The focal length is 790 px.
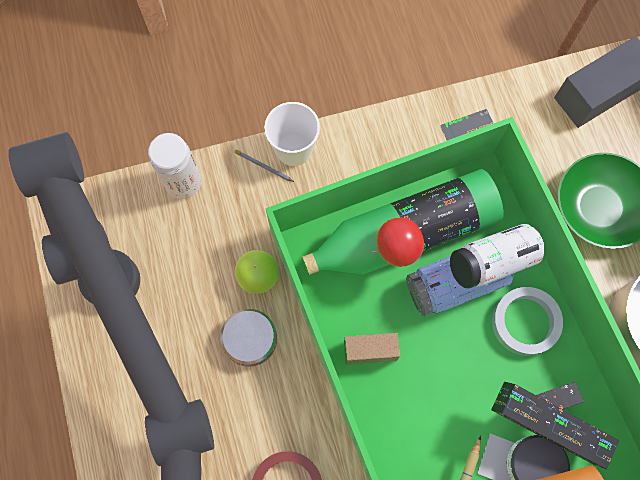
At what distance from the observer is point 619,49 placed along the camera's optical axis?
1278 millimetres

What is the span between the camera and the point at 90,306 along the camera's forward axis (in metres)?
1.241

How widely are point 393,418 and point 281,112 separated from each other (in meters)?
0.506

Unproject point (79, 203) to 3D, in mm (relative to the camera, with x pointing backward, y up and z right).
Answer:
(-1035, 48, -316)

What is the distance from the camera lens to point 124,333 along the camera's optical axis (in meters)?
1.032

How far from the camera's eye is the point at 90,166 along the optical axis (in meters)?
2.239

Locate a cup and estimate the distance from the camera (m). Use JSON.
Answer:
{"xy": [292, 132], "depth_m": 1.313}

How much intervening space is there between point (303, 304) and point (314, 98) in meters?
1.278

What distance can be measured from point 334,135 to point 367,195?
0.129m

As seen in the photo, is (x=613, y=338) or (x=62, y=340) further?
(x=62, y=340)

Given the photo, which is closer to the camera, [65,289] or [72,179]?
[72,179]

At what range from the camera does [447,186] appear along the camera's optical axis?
1.209 metres

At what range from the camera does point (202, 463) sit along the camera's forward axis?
3.856 feet

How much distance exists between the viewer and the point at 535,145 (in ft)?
4.307

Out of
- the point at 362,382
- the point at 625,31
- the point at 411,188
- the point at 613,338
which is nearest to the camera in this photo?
the point at 613,338

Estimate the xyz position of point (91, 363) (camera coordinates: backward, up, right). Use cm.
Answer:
(-121.7, -19.1, -35.2)

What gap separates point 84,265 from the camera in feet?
3.380

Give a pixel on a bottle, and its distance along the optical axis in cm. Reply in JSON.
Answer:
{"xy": [425, 209], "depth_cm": 118.8}

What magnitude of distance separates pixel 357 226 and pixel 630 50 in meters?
0.538
